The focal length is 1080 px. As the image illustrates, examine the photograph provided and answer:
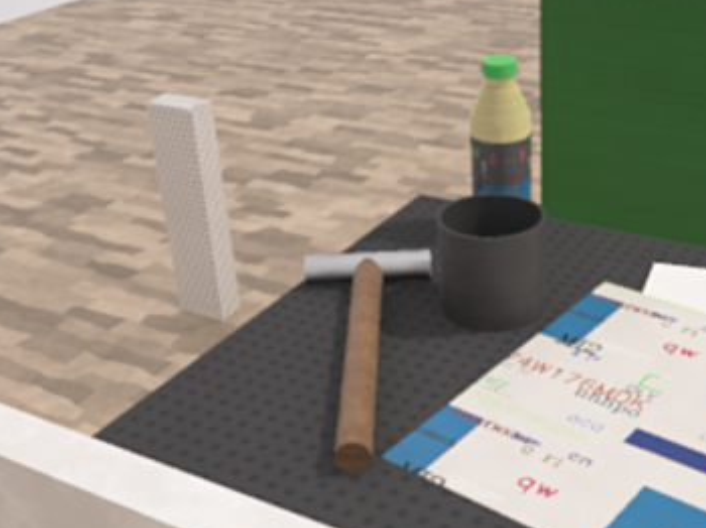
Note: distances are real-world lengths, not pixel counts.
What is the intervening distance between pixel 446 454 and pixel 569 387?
0.118m

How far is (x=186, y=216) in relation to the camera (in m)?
2.576

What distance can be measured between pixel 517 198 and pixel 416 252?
10.5 cm

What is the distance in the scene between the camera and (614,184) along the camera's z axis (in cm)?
136.2

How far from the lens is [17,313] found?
2793 millimetres

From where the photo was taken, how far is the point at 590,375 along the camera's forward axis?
803 mm

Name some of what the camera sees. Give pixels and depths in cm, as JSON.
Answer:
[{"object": "bottle", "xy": [501, 132], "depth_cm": 95.9}, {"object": "hammer", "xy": [362, 337], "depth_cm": 83.1}]

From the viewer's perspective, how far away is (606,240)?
0.998 metres

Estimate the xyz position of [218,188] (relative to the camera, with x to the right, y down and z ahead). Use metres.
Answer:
(-0.312, -0.177, 2.553)

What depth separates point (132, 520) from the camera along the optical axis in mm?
328

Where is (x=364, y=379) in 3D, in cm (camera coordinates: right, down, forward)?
(0.8, 8.3, 78.0)

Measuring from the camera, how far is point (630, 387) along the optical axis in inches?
30.89

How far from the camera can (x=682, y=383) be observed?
0.783 meters
